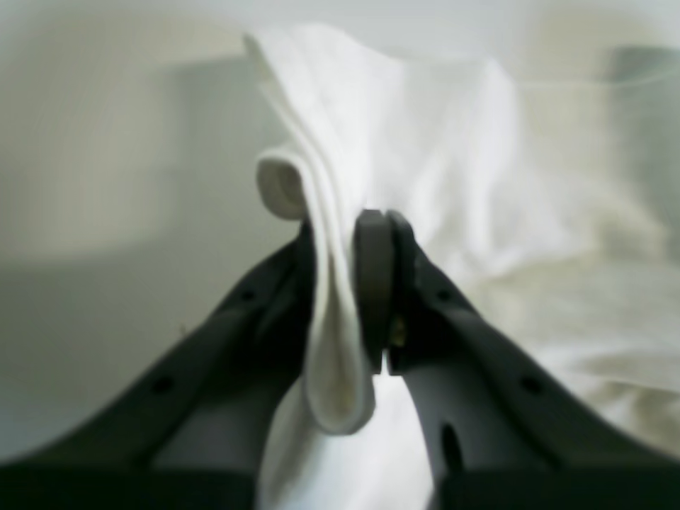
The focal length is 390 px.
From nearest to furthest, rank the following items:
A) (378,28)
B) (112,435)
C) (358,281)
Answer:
(112,435), (358,281), (378,28)

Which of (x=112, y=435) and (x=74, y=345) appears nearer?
(x=112, y=435)

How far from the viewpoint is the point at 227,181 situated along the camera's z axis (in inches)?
5.89

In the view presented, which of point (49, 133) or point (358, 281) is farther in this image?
point (49, 133)

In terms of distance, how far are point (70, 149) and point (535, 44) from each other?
0.18 meters

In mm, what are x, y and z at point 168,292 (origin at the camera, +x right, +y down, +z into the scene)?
(-69, 15, 157)

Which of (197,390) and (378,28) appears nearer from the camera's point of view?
(197,390)

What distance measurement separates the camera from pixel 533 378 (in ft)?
0.20

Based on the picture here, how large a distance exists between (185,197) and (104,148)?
36mm

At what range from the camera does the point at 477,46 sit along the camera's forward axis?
0.454ft

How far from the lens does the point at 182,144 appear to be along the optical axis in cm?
14.9

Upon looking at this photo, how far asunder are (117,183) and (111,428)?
0.12 meters

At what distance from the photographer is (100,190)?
15.3 cm

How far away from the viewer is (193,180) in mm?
151

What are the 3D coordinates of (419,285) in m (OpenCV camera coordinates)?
(0.019, 0.007, 0.090)

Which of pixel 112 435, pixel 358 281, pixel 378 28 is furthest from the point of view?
pixel 378 28

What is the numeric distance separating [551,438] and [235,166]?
0.13m

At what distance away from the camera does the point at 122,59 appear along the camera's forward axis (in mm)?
146

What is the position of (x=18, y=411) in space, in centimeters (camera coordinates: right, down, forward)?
(-13.9, 6.8, 16.9)

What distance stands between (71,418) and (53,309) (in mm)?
49

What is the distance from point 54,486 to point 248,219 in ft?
0.38

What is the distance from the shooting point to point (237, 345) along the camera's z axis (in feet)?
0.24

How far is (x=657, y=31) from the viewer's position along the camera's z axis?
0.445 ft
